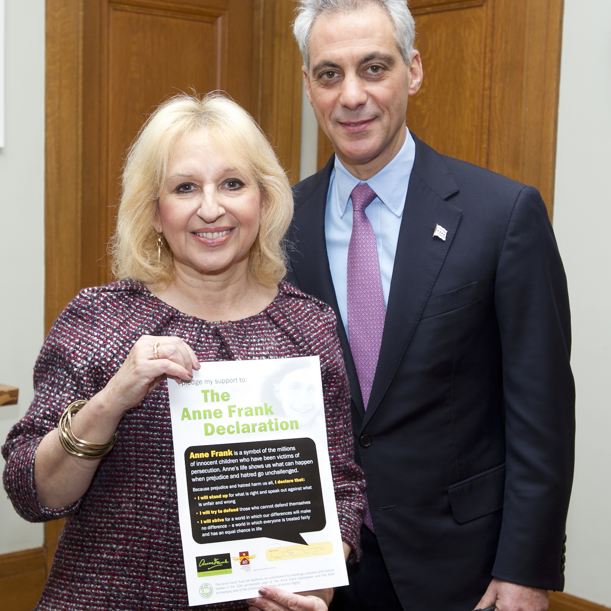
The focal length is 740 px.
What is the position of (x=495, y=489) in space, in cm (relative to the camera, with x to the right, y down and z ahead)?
(45, 43, 172)

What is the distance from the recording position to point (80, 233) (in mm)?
3324

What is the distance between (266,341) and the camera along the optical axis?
4.76ft

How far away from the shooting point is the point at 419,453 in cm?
166

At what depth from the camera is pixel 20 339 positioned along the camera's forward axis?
3188mm

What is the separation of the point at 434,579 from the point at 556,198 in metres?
1.71

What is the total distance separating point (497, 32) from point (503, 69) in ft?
0.53

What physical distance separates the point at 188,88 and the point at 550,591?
289cm

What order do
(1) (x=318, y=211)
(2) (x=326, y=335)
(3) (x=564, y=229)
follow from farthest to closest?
(3) (x=564, y=229)
(1) (x=318, y=211)
(2) (x=326, y=335)

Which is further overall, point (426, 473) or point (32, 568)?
point (32, 568)

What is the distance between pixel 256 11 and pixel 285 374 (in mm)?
3122

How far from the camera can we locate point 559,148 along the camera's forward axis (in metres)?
2.84

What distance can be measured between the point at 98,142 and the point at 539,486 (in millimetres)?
2669

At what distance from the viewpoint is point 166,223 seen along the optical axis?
4.70 ft

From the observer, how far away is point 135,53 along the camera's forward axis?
3570 mm

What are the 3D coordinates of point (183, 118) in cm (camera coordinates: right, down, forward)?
(-24, -36, 143)

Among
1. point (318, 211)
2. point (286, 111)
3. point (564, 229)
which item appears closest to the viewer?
point (318, 211)

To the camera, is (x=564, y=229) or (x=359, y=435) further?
(x=564, y=229)

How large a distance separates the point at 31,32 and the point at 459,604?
9.00ft

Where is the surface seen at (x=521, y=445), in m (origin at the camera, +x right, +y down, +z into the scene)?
(0.49, 0.31, 1.65)

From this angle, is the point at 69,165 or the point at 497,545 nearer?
the point at 497,545

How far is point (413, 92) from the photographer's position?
1.91 meters

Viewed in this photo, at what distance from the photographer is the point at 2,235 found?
3.08m
